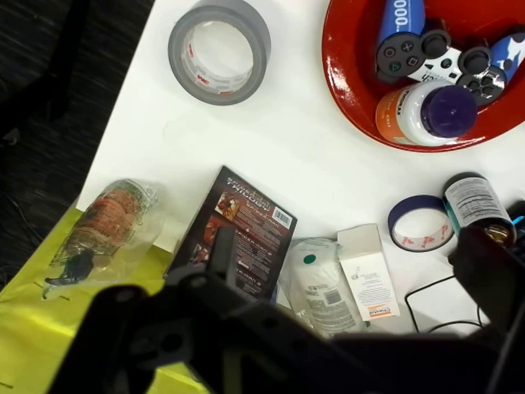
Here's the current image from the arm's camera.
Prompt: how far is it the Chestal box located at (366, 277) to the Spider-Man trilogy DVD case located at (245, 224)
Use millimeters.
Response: 189 mm.

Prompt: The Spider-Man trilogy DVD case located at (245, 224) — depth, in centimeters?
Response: 53.5 cm.

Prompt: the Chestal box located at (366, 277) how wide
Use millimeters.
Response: 61 mm.

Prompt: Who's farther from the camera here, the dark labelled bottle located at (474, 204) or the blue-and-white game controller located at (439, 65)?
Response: The dark labelled bottle.

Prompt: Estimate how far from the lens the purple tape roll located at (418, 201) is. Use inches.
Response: 21.7 in.

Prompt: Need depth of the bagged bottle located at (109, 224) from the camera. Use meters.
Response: 0.513 m.

